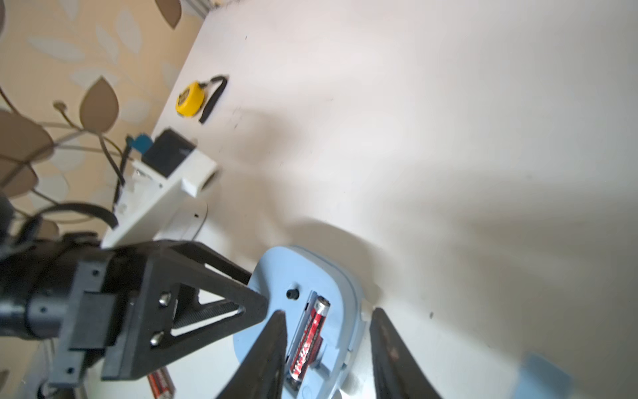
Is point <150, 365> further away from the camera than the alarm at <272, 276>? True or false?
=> False
